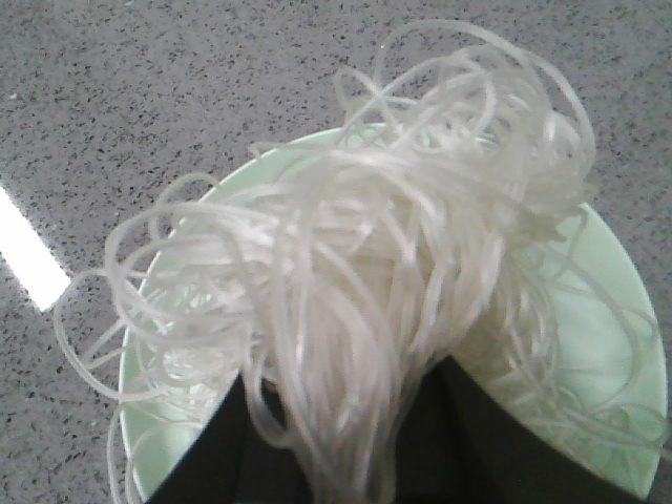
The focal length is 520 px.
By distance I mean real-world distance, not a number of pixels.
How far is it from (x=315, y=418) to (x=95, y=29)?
0.932 ft

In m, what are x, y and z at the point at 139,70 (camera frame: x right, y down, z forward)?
(-0.102, -0.089, 0.274)

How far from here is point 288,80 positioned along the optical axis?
0.852ft

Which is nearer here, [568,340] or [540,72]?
[568,340]

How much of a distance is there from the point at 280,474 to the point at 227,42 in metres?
0.25

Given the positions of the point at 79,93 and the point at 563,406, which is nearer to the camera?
the point at 563,406

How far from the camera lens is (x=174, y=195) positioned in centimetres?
23.6

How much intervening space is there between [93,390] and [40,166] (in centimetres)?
11.8

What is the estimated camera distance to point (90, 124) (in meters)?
0.26

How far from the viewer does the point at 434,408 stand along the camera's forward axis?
90 millimetres

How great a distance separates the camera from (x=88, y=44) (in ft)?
0.94

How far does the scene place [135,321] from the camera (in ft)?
0.46

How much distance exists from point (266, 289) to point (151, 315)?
0.145 ft

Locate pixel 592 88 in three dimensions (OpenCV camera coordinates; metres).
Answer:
(0.118, -0.068, 0.236)

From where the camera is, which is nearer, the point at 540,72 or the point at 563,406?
the point at 563,406

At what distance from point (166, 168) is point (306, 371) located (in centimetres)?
17.7

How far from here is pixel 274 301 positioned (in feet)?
0.33

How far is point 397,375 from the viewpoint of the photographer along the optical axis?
0.09 metres

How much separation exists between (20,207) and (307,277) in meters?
0.20

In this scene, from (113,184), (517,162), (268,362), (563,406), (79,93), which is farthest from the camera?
(79,93)

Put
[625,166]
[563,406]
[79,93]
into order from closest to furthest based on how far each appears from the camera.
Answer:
1. [563,406]
2. [625,166]
3. [79,93]

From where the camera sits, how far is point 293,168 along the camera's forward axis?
21.2cm

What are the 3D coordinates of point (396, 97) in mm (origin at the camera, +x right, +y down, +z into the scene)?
(30, -67, 245)
